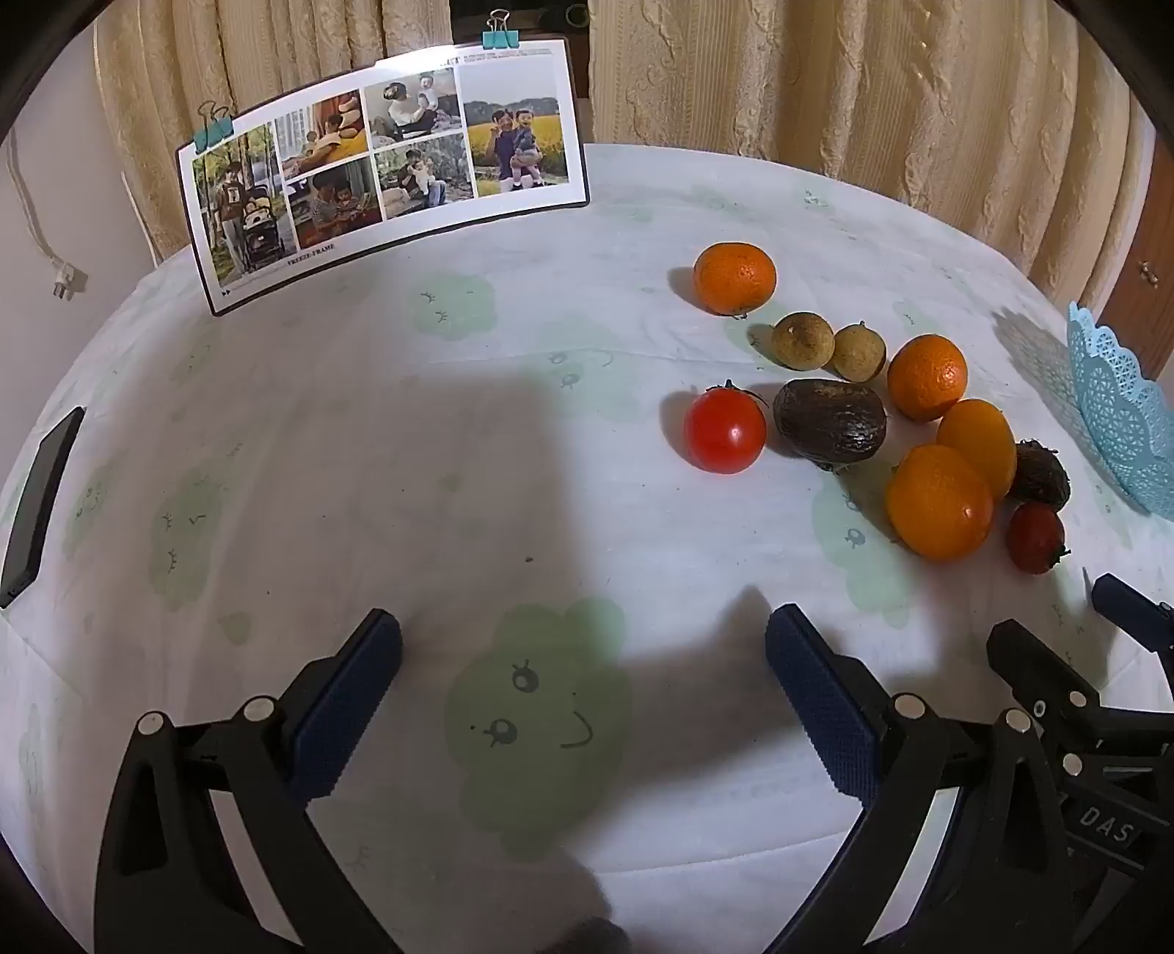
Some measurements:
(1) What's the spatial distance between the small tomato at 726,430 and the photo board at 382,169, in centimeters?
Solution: 27.9
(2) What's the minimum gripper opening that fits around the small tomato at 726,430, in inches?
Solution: 1.0
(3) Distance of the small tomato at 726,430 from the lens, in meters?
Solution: 0.129
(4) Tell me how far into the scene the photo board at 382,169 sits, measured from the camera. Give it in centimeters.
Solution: 22.6
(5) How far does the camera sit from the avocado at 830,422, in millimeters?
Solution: 126
